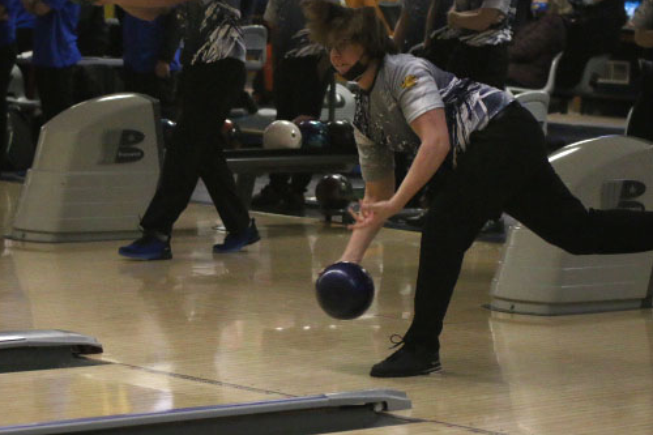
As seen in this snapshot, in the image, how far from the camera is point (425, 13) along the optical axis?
15842 millimetres

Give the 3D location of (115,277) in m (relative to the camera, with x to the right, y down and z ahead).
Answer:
(-0.80, 0.23, 12.31)

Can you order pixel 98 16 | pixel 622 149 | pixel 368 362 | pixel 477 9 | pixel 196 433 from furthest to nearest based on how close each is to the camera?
pixel 98 16 > pixel 477 9 > pixel 622 149 > pixel 368 362 > pixel 196 433

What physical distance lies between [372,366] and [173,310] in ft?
6.28

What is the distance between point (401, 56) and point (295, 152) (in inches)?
274

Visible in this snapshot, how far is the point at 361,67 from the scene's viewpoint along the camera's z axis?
28.8ft

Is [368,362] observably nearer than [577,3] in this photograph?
Yes

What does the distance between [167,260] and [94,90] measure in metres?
7.57

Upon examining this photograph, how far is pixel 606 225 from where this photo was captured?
31.3ft

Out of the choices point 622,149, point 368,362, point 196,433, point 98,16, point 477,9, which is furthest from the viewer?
point 98,16

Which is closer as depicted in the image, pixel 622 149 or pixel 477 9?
pixel 622 149

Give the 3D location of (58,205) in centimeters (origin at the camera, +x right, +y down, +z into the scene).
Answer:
(-115, -5, 1400)

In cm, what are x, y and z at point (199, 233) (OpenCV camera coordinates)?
(-59, 7, 1498)

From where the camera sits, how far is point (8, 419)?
7783 millimetres

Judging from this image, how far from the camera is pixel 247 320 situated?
10704 mm

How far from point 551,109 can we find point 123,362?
1706 cm

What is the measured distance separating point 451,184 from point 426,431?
1.35 meters

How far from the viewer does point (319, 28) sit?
28.8 ft

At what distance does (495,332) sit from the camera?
34.5ft

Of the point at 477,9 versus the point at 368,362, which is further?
the point at 477,9

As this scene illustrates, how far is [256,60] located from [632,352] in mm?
11429

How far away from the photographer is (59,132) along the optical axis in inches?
550

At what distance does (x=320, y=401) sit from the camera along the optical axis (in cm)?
775
